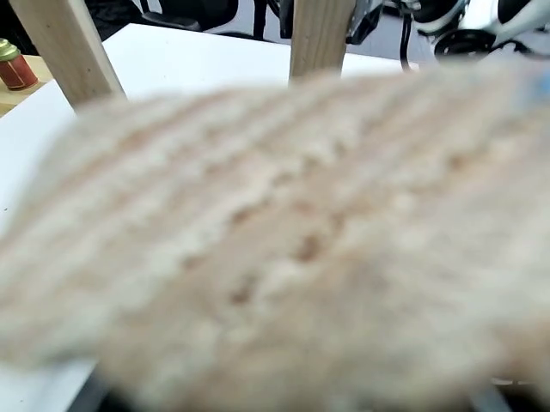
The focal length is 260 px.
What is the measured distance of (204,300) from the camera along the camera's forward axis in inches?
2.48

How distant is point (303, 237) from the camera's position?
82mm

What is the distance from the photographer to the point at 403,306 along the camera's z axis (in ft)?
0.202

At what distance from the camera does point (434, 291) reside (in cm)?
6.6

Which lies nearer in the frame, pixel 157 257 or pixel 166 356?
pixel 166 356

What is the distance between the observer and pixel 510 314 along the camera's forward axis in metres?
0.061

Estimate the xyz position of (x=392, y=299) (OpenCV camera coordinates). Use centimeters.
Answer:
(2.7, 1.8, 6.4)

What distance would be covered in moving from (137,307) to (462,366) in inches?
2.79

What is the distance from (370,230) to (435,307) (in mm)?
30

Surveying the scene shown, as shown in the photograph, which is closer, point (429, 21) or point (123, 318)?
point (123, 318)

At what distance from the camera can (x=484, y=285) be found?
0.068 m

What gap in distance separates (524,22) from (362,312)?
43.3 centimetres

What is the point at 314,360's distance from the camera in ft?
0.171

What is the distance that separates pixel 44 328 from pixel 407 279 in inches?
3.75

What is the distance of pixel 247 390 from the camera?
0.159ft

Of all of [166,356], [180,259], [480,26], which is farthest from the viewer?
[480,26]

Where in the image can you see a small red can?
(11, 67)

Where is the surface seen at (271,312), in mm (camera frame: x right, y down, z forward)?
(-3, 21, 62)
